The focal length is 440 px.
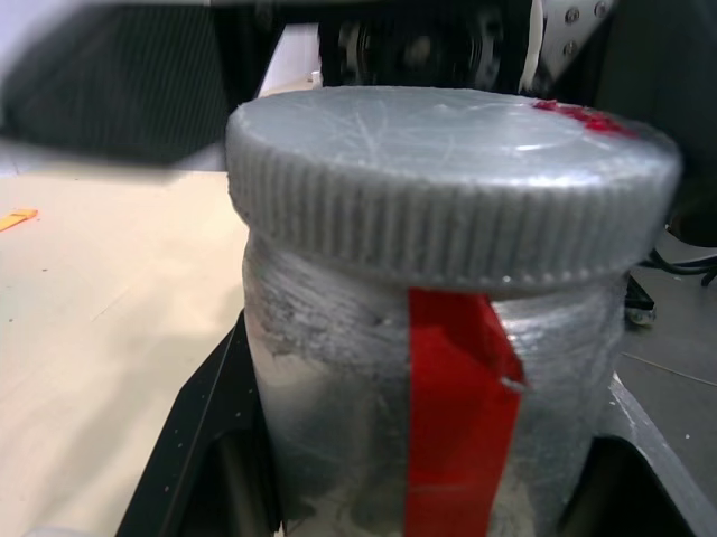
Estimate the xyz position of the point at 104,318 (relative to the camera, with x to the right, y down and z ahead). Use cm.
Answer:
(-19.9, 3.9, 34.7)

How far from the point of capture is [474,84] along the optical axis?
10.5 centimetres

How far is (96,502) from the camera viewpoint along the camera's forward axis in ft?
0.71

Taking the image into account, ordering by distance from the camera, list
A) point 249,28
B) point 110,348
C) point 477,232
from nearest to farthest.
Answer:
point 477,232 < point 249,28 < point 110,348

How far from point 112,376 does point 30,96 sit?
281 millimetres

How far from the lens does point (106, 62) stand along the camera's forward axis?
0.201ft

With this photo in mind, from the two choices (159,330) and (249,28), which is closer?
(249,28)

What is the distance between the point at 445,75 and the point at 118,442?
0.26m

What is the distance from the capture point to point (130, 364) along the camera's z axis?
30.2cm

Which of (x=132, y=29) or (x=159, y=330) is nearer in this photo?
(x=132, y=29)

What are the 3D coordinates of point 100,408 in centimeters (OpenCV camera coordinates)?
(-15.7, 8.6, 26.8)

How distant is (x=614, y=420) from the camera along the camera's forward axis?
2.44 inches

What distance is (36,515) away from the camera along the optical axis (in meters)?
0.21

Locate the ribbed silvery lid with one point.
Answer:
(449, 190)

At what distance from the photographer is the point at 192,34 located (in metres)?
0.07

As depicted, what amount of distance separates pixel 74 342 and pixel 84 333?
0.035 ft

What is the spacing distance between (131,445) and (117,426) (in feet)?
0.06

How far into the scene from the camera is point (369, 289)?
5.5 cm
